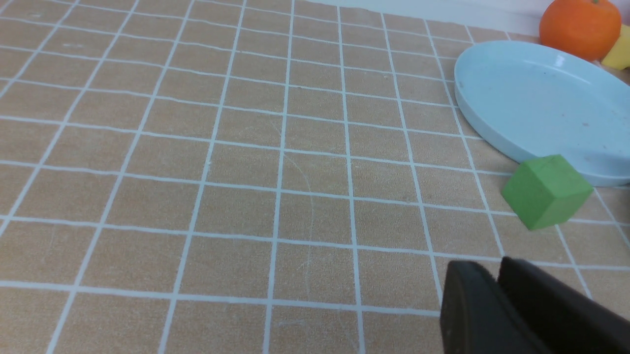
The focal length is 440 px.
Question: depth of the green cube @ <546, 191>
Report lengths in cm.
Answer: 27.9 centimeters from the camera.

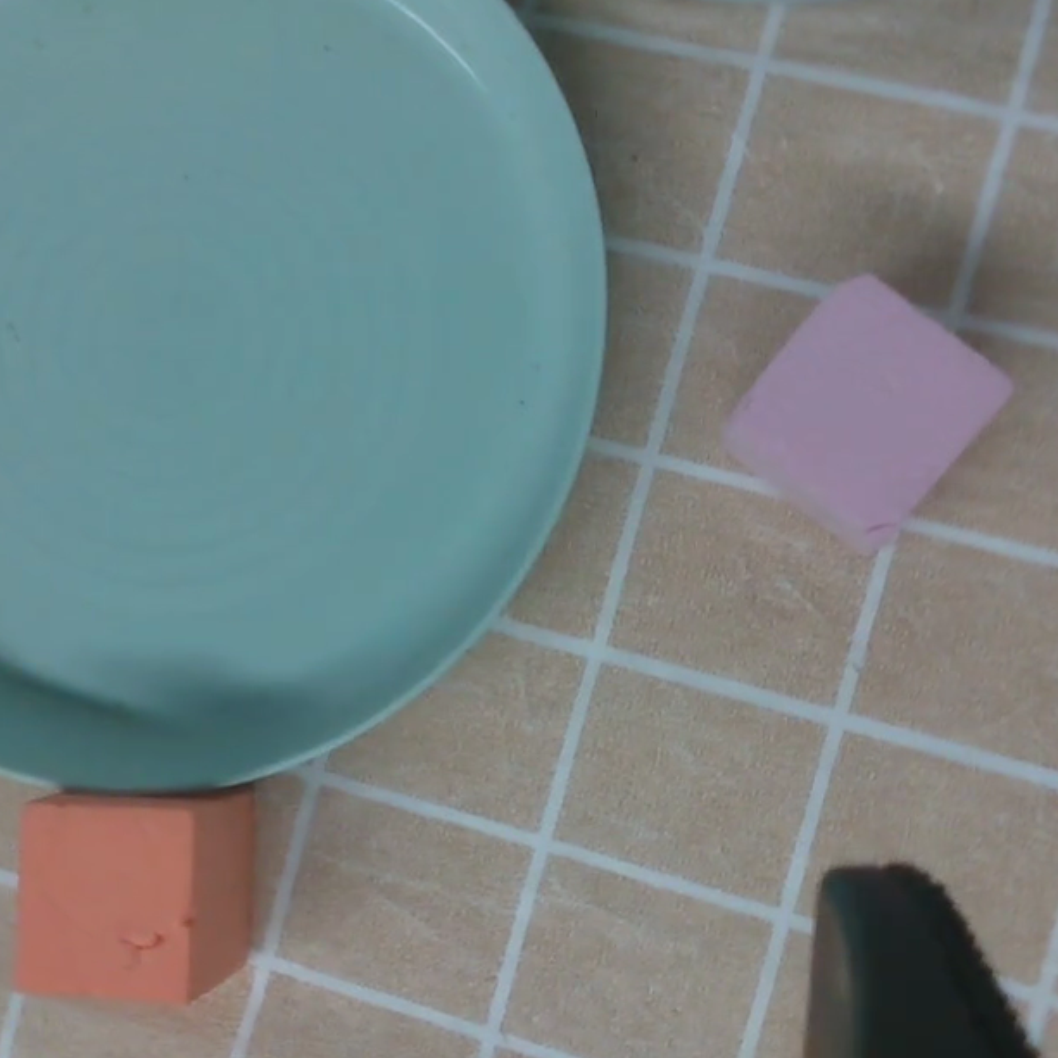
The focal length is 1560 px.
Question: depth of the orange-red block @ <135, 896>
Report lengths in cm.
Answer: 29.0 centimeters from the camera.

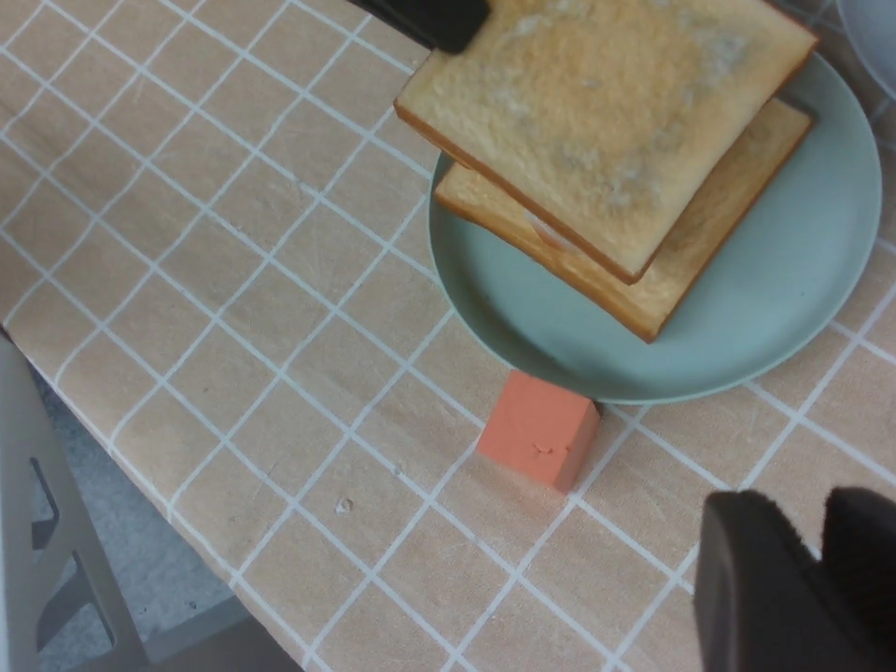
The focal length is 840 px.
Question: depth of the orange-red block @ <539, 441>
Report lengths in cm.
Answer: 32.3 centimeters from the camera.

